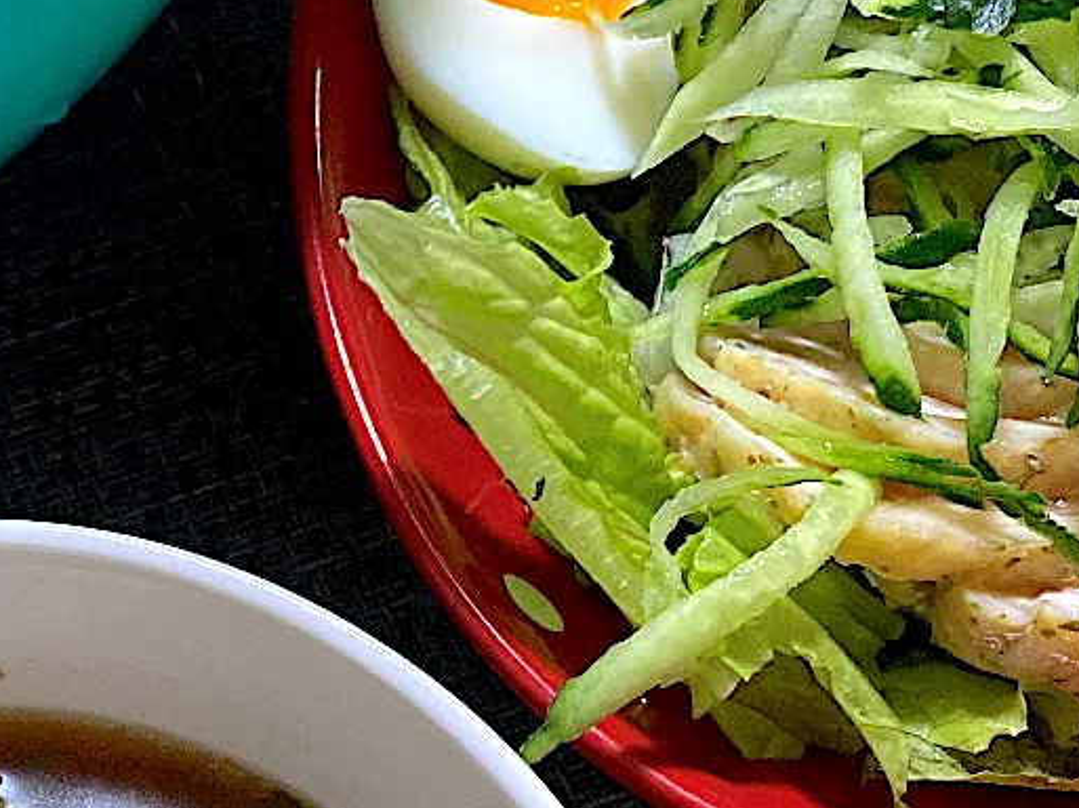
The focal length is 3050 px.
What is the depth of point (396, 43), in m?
0.308
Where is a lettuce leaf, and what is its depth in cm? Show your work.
Position in the image: (617, 480)
Endpoints: (400, 114), (911, 781)
Size in pixels = √((911 − 400)² + (781 − 114)²) = 840 px
Physical size ≈ 8.0 cm
Depth = focal length × physical size / size in pixels = 3050 × 8.0 / 840 = 29.0 cm
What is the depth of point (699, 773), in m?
0.277
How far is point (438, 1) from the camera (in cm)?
30.7
